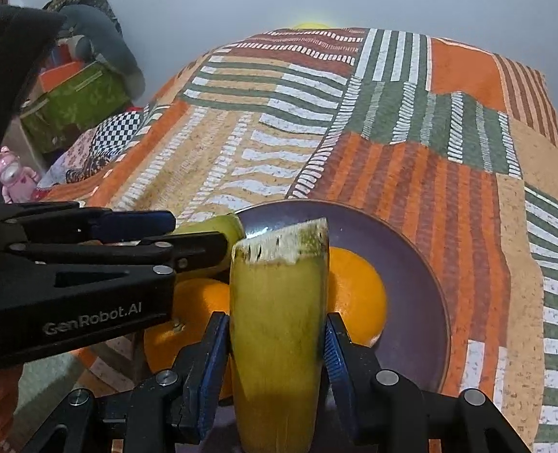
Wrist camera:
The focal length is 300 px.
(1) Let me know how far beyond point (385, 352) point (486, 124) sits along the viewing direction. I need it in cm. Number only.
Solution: 12.8
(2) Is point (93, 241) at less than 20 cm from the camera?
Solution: yes
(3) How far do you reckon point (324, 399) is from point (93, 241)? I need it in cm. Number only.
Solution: 15.2
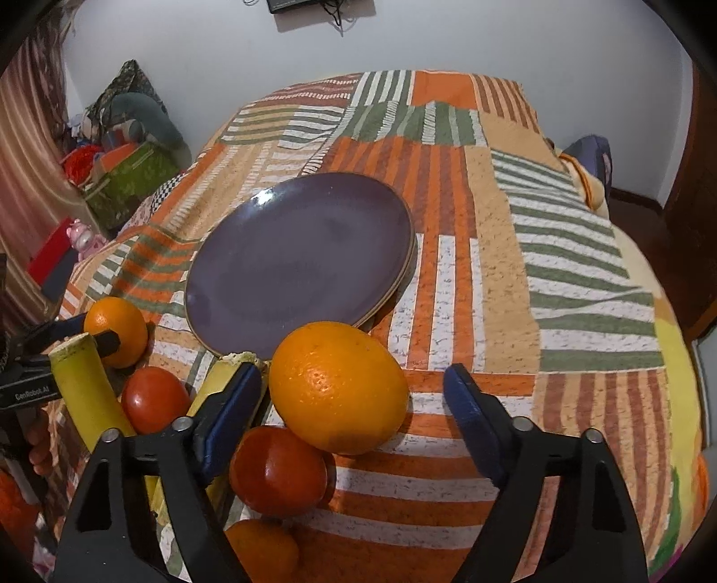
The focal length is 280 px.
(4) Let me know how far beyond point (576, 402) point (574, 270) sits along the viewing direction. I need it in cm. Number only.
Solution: 4.9
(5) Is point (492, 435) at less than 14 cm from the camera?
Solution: yes
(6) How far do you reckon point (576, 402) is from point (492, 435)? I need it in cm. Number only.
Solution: 10.2
